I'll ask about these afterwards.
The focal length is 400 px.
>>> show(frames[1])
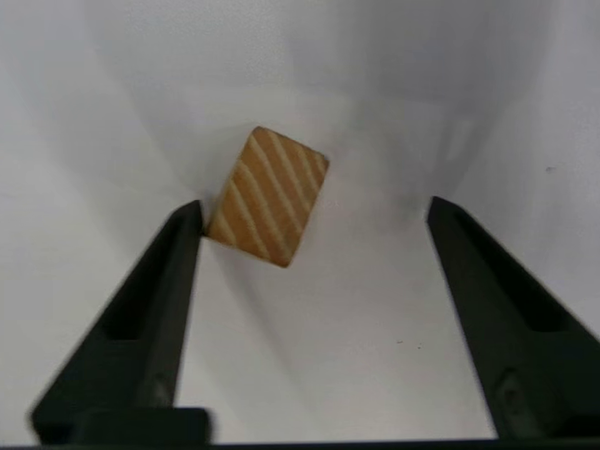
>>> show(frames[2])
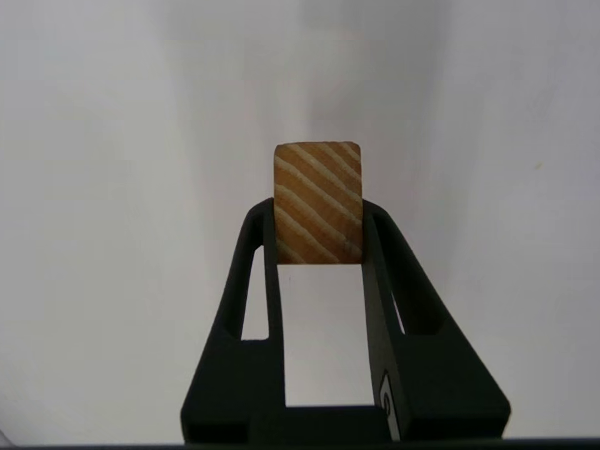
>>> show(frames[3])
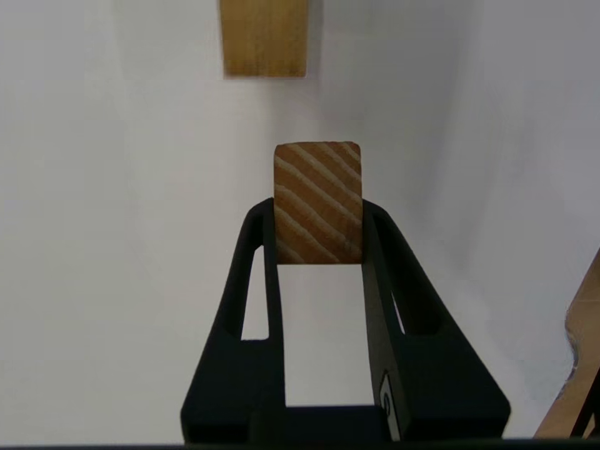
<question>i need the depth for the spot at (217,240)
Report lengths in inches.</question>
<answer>9.4 inches</answer>
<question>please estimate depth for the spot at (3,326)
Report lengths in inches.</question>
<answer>11.3 inches</answer>
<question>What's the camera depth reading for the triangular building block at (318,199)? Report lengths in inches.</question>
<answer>4.6 inches</answer>
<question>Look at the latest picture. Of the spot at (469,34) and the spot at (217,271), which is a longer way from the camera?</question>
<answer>the spot at (217,271)</answer>
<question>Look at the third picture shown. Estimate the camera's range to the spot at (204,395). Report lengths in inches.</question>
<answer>2.7 inches</answer>
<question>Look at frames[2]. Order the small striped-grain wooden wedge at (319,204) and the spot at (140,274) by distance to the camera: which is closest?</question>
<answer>the small striped-grain wooden wedge at (319,204)</answer>
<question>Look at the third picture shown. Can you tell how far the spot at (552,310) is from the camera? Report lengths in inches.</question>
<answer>10.1 inches</answer>
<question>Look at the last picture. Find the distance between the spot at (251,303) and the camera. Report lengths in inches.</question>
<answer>10.4 inches</answer>
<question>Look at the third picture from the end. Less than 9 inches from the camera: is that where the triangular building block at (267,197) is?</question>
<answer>yep</answer>
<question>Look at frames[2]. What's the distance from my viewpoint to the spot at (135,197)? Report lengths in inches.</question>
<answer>9.3 inches</answer>
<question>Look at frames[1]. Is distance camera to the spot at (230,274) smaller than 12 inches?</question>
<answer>yep</answer>
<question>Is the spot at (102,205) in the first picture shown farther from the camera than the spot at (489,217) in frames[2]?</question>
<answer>nope</answer>
